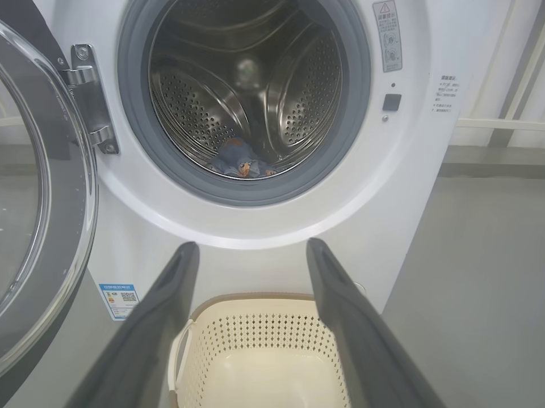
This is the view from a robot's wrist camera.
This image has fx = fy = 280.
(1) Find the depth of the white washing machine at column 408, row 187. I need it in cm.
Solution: 41.7
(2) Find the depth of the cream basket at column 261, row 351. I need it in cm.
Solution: 52.2
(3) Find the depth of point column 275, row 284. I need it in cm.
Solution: 50.8
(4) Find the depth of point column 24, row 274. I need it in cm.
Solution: 24.2
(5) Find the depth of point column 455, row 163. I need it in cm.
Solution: 117.3
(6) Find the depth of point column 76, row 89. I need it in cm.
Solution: 29.4
